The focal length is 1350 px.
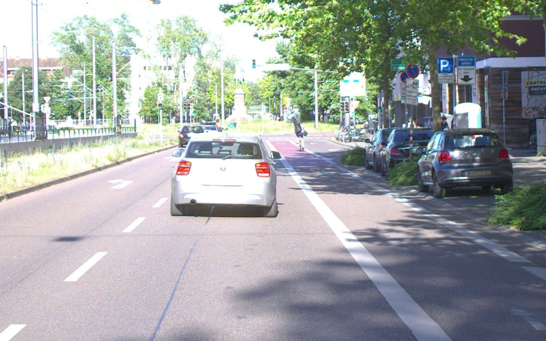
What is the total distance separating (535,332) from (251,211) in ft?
36.7

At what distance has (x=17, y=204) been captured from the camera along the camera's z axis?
26.0m

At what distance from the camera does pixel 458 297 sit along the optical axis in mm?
12921

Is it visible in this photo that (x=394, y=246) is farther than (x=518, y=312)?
Yes

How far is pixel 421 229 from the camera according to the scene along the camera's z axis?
2151 cm

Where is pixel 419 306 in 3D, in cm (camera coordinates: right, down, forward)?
(132, 121, 1216)

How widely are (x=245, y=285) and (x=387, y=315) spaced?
2376 millimetres

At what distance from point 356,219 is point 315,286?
34.0 feet

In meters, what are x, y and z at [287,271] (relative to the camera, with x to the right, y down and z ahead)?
(0.16, 1.10, 14.82)

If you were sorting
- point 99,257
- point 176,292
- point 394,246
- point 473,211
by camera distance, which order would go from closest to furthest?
point 176,292 → point 99,257 → point 394,246 → point 473,211

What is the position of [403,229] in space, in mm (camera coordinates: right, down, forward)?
(2069, 921, 21393)

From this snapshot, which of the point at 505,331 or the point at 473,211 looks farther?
the point at 473,211

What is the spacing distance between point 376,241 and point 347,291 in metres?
5.93

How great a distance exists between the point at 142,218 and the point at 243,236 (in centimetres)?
431

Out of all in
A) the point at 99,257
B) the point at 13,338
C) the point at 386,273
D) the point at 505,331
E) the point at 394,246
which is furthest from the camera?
the point at 394,246

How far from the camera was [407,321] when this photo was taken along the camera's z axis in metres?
11.2

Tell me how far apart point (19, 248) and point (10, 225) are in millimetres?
3653

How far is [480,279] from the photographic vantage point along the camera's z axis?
48.0ft

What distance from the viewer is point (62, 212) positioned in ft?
78.9

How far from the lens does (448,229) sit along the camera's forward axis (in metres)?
21.5

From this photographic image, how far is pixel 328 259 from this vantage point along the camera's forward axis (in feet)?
53.8

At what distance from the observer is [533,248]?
60.9 ft

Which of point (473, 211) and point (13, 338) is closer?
point (13, 338)
